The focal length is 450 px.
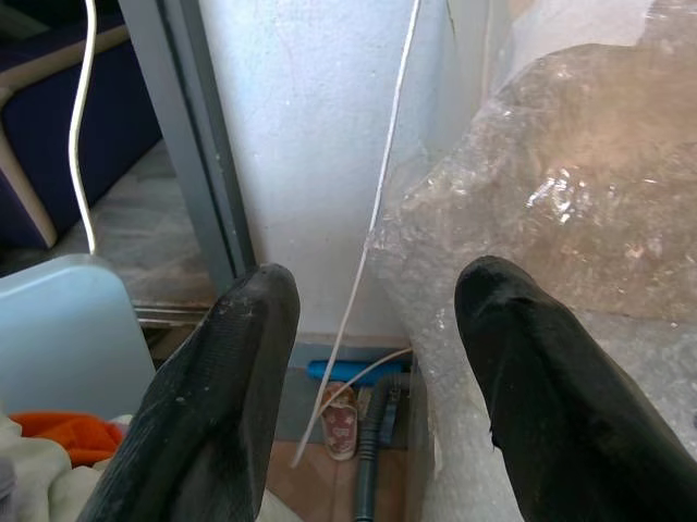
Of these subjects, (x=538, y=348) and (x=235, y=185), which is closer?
(x=538, y=348)

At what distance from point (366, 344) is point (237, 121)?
1.795 ft

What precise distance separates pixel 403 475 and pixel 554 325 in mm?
878

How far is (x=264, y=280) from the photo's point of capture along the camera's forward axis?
0.09m

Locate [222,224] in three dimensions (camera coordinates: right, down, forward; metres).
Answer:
(-0.240, -0.067, 0.811)

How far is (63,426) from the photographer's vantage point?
27.2cm

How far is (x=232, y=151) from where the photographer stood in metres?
0.75

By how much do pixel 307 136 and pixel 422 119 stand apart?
0.613 feet

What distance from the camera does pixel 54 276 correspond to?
1.181 ft

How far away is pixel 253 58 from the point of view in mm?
649

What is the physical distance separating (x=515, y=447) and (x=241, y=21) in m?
0.68

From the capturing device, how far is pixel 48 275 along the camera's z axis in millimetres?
358

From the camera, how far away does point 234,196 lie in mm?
784

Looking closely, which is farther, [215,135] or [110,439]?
[215,135]

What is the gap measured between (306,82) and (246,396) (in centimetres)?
66.9

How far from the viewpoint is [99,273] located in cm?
38.1

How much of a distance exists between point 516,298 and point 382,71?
2.056ft

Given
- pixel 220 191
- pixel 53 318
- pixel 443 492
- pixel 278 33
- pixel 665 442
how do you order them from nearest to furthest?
pixel 665 442 → pixel 443 492 → pixel 53 318 → pixel 278 33 → pixel 220 191

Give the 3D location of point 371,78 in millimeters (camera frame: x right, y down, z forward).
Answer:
(28, -268, 647)

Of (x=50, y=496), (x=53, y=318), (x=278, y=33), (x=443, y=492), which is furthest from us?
(x=278, y=33)

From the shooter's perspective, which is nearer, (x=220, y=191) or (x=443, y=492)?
(x=443, y=492)

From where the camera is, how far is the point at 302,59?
0.64 meters

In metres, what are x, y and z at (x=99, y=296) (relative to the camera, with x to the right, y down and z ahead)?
(-0.223, 0.031, 0.385)
